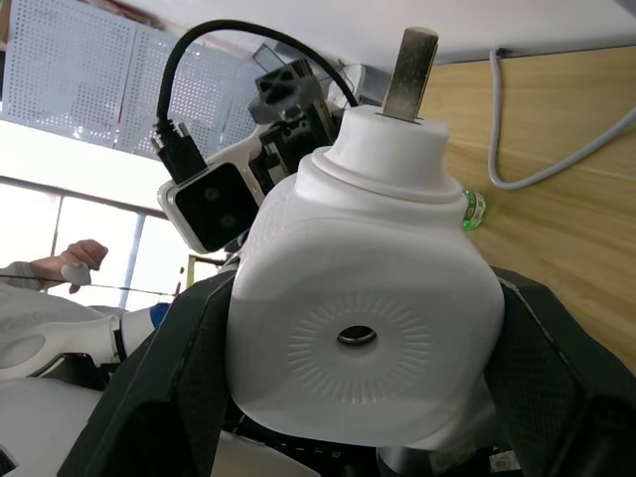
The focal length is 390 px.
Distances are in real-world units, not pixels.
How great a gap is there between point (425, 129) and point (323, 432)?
0.073 metres

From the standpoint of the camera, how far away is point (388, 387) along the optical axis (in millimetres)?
89

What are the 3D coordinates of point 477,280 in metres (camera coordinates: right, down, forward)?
(0.031, 0.008, 0.075)

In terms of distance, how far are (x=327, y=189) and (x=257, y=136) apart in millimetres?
146

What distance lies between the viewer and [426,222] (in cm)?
7.6

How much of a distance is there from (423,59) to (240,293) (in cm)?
5.7

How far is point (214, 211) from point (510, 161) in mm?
329

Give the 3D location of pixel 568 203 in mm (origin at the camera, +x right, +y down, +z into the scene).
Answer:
(217, -31, 329)

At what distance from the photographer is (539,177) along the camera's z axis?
1.182 feet

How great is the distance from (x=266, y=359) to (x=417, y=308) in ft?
0.111

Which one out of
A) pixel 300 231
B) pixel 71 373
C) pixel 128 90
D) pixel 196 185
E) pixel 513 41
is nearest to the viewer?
pixel 300 231

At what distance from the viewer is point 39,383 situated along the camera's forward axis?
1.027 ft

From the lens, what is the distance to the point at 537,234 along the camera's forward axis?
1.160 feet

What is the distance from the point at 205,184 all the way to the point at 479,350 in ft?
0.545

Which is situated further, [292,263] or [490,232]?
[490,232]

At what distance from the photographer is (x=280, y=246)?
72 mm

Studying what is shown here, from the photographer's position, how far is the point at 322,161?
0.081 meters

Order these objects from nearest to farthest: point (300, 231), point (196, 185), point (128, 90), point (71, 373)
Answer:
point (300, 231)
point (196, 185)
point (71, 373)
point (128, 90)

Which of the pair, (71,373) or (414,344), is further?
(71,373)

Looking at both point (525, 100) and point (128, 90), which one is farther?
point (128, 90)

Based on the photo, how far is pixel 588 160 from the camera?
0.320 metres

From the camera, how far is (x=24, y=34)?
3.572 ft

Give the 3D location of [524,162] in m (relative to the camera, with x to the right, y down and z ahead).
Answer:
(0.209, -0.077, 0.386)
